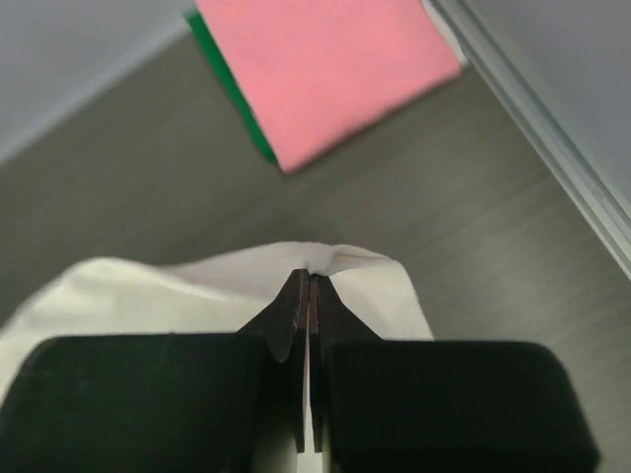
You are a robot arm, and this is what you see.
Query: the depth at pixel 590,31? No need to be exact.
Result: 33 centimetres
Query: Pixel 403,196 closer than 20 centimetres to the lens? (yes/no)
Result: no
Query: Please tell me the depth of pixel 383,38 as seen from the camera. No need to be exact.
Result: 37 centimetres
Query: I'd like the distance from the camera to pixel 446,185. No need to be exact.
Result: 40 centimetres
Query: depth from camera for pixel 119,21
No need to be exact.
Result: 48 centimetres
